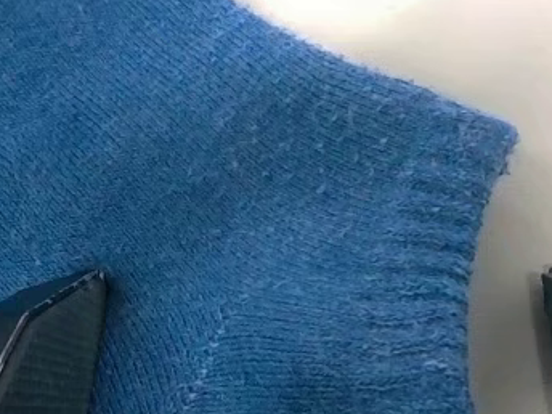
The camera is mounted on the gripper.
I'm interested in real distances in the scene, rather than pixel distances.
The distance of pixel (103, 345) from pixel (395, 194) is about 48 millimetres.
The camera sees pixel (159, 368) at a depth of 91 millimetres.
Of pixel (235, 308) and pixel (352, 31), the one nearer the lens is pixel (235, 308).
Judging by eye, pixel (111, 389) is 91 millimetres from the camera.
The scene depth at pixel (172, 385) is 89 millimetres.
